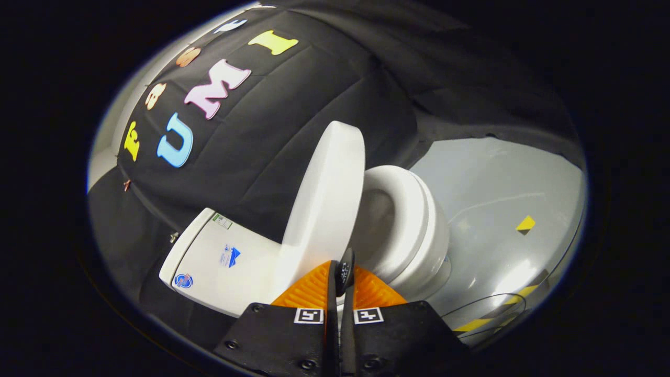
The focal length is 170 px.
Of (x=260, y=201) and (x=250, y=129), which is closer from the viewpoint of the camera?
(x=250, y=129)

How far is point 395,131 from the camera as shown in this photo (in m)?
0.725

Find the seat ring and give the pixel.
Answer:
(413, 219)

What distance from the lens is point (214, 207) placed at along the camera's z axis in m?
0.757

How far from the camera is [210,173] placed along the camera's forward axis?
680 mm

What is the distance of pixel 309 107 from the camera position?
0.625 meters

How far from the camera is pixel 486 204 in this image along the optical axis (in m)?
0.314

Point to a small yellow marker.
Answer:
(525, 223)

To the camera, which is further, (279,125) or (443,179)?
(279,125)

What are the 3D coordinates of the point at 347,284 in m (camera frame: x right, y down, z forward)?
(0.005, 0.066, 0.098)

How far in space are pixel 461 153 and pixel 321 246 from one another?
2.038 feet

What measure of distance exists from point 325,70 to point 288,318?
2.802ft

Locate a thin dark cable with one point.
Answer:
(484,299)

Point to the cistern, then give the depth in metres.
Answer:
[225,261], 0.302 metres

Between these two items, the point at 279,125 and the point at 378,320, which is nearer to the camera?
the point at 378,320

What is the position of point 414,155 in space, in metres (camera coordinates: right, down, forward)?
(0.350, -0.219, 0.737)

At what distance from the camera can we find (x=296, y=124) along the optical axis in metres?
0.650

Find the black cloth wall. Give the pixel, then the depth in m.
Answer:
[293,115], 0.631 m

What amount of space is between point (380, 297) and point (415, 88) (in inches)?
34.93

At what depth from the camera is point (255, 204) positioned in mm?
780

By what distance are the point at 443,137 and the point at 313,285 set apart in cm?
83.6

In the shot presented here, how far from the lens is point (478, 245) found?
271mm
